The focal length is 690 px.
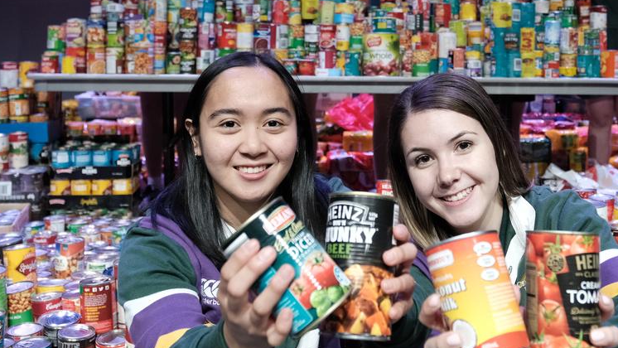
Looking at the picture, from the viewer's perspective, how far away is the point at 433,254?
0.97m

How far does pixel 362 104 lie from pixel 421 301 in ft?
13.4

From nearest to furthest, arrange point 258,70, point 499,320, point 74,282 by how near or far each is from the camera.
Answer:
point 499,320
point 258,70
point 74,282

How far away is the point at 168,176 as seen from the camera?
11.2ft

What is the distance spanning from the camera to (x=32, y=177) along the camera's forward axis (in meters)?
3.65

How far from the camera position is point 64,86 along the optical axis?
3.20m

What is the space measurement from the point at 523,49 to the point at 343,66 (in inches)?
33.8

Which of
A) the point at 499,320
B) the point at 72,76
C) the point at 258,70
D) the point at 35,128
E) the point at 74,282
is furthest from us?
the point at 35,128

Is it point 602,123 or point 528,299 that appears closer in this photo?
point 528,299

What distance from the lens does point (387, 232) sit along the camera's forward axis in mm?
1036

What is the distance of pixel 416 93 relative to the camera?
1.43m

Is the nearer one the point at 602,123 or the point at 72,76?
the point at 72,76

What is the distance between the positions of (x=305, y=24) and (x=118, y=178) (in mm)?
1325

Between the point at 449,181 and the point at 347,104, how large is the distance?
161 inches

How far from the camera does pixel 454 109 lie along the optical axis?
1.38 meters

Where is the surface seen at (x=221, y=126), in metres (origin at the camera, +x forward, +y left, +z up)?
(1.33, 0.16, 0.09)

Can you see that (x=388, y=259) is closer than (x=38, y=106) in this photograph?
Yes

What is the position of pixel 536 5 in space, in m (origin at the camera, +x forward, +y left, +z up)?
(3.25, -1.11, 0.82)

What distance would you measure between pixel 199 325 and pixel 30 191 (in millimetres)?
2793

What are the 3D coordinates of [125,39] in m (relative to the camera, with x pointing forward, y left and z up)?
(3.22, 0.84, 0.62)

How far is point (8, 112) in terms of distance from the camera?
3886mm

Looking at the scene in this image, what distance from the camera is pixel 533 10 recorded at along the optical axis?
3209 mm

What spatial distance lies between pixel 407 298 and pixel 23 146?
10.3 feet
